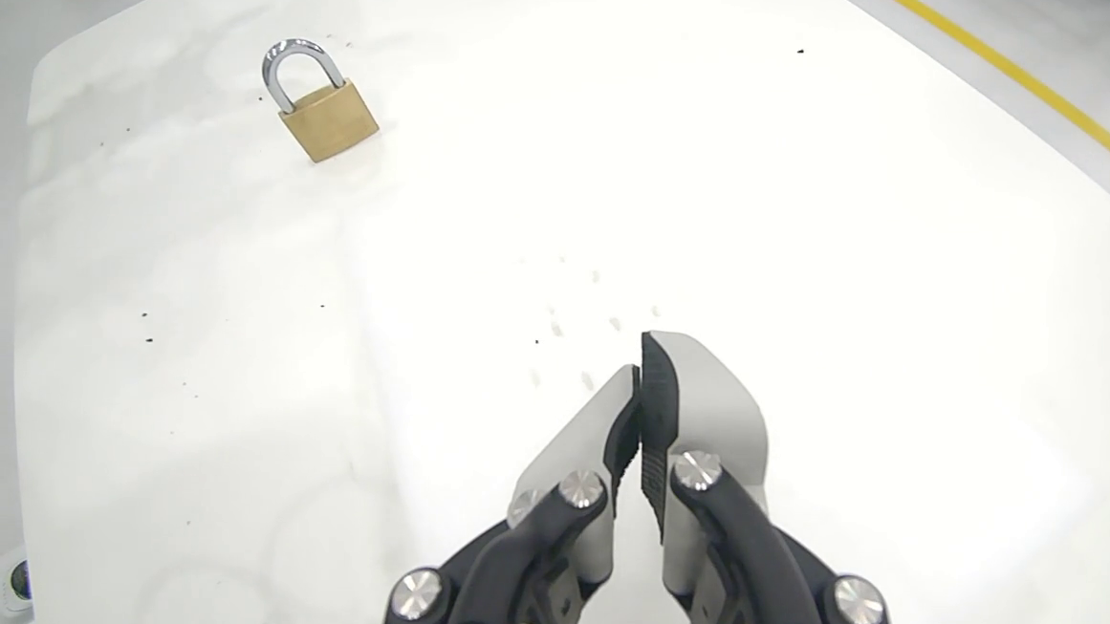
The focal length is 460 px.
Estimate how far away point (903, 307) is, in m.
0.21
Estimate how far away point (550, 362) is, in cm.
21.1
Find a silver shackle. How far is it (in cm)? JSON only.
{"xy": [294, 46], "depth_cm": 23.1}
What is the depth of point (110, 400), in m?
0.22
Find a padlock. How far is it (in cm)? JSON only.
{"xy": [329, 119], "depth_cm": 26.5}
